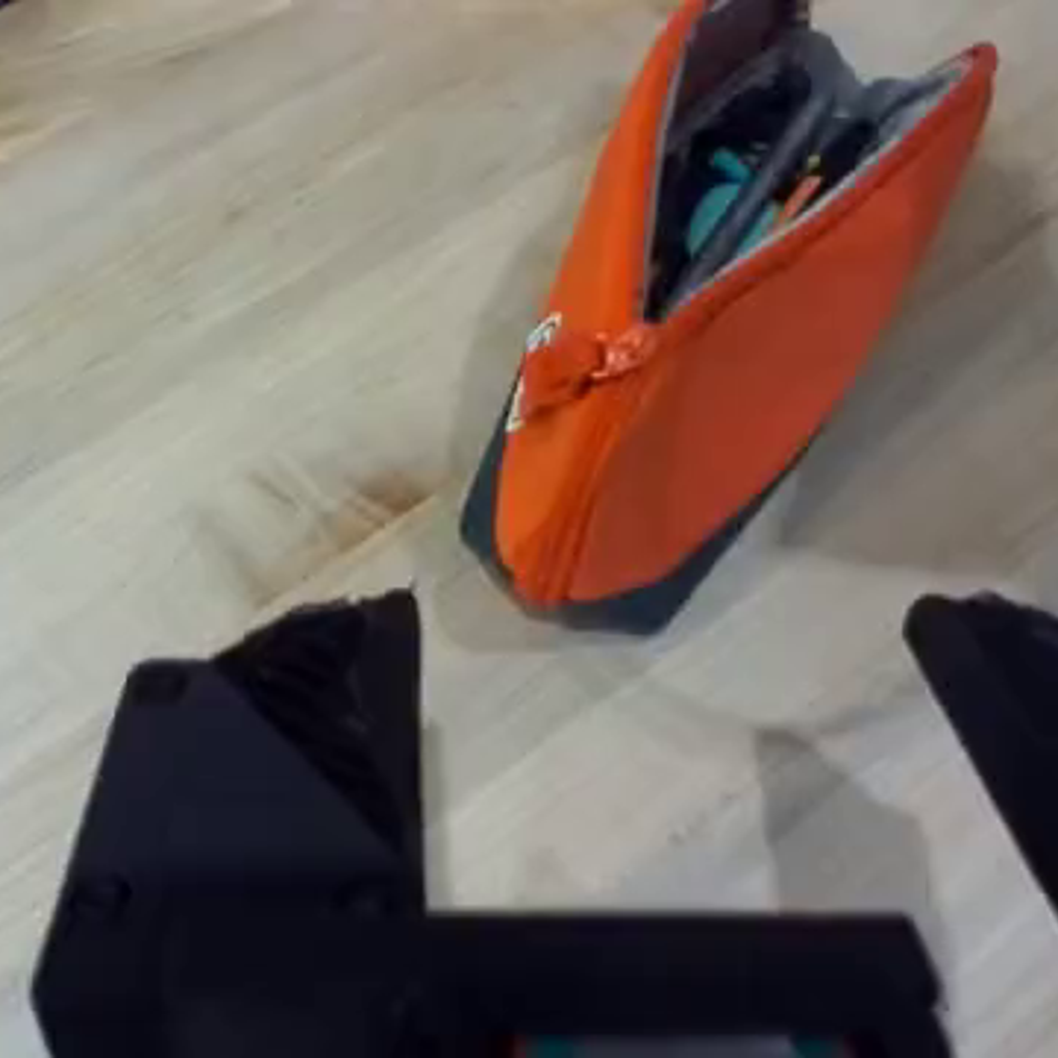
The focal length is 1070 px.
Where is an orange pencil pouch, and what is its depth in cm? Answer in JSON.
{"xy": [689, 368], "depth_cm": 29.8}
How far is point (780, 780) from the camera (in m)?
0.33
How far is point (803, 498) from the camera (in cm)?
36.9
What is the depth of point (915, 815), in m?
0.33
